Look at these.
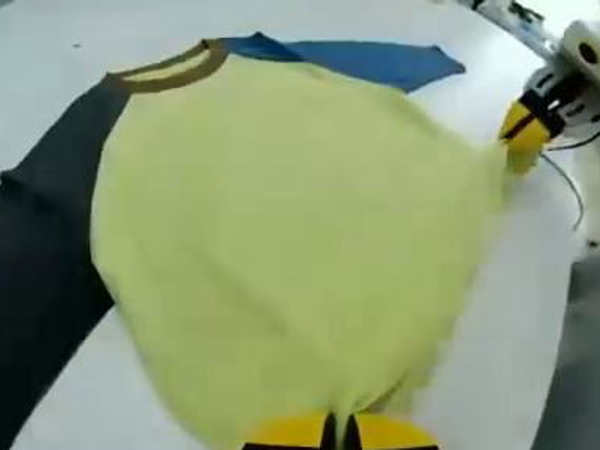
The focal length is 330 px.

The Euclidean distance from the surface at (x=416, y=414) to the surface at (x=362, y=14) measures 66.2 centimeters.
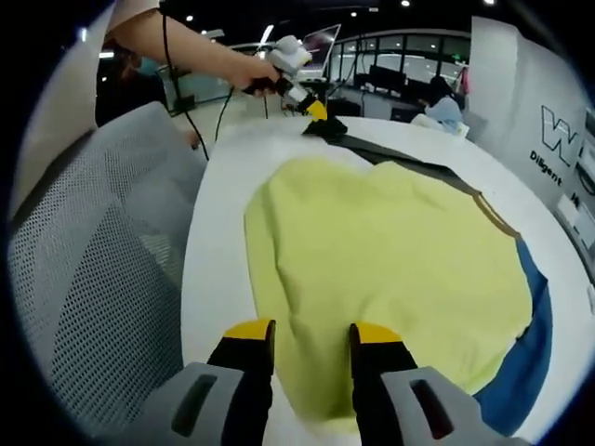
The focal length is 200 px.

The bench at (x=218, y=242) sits 18.6 centimeters from the camera.
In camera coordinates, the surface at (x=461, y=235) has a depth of 20.2 centimeters.
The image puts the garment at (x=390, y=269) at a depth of 16.7 centimeters.
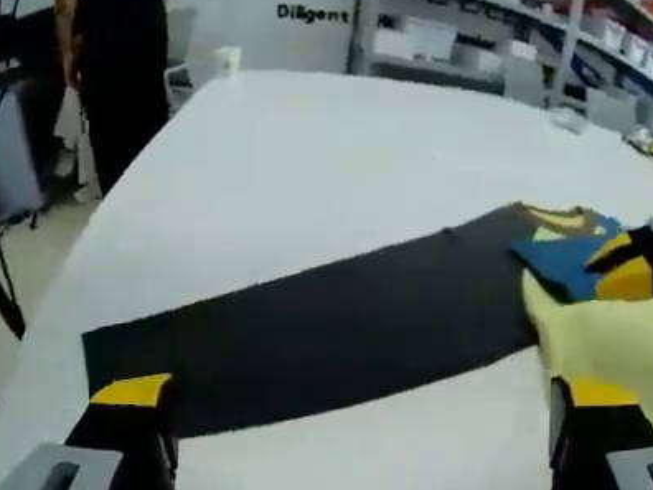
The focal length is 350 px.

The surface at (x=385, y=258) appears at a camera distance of 29.6 centimeters.
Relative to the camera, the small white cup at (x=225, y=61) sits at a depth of 75.7 centimeters.
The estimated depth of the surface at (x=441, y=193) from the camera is 40.1 centimeters.
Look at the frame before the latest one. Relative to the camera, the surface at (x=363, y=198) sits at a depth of 24.2 centimeters.
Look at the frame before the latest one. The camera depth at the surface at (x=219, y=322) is 12.8 centimeters.
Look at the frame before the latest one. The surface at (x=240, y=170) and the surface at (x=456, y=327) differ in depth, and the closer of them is the surface at (x=456, y=327).
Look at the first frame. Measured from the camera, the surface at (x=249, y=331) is 16.3 centimeters away.
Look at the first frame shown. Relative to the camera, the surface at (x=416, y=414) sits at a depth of 15.4 centimeters.
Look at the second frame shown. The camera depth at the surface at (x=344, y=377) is 10.3 centimeters.
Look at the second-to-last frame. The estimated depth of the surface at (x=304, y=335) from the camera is 12.4 centimeters.
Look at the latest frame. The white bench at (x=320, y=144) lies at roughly 48.8 centimeters from the camera.
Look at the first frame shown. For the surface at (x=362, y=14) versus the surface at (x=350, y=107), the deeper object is the surface at (x=362, y=14).
